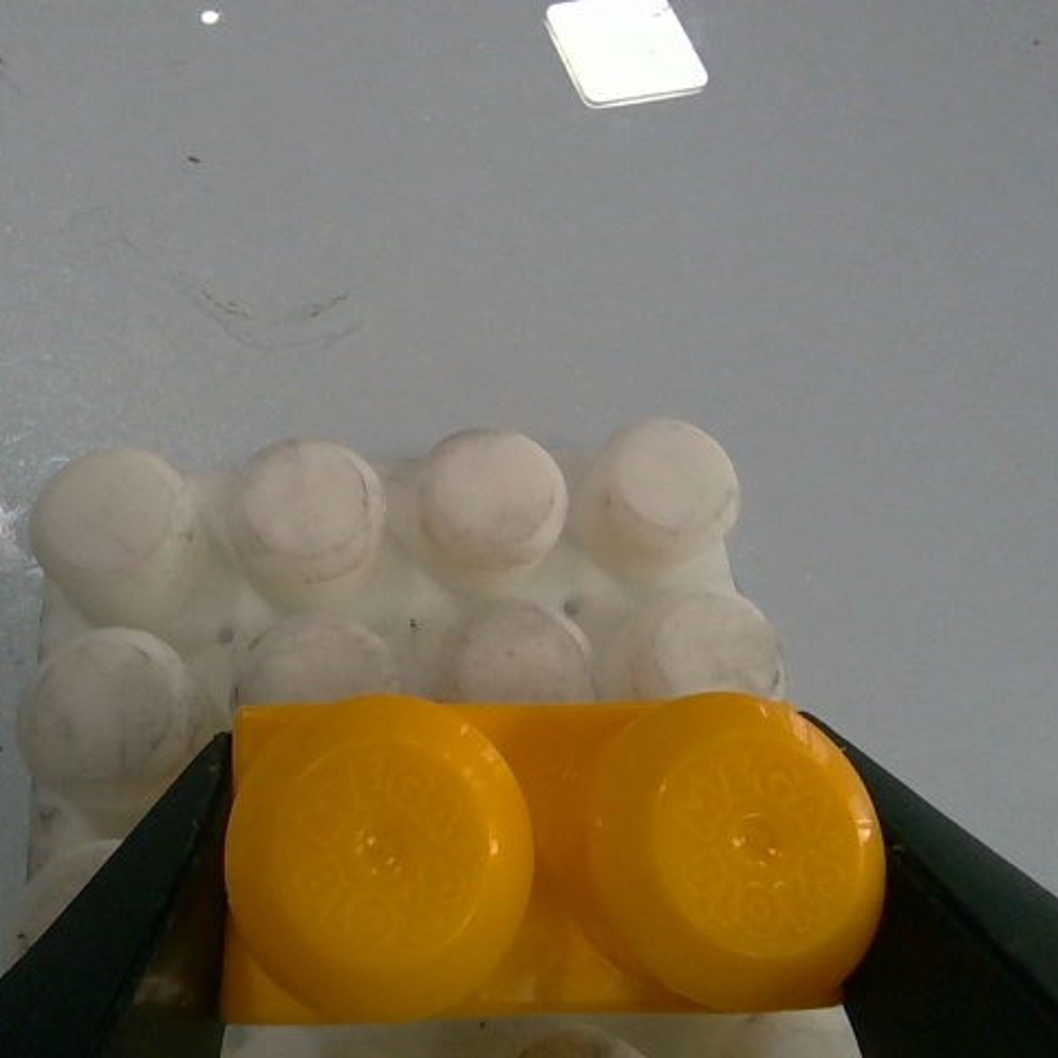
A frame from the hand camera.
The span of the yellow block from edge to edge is 2.8 cm.
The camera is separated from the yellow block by 7.1 cm.
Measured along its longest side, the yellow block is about 5.5 cm.
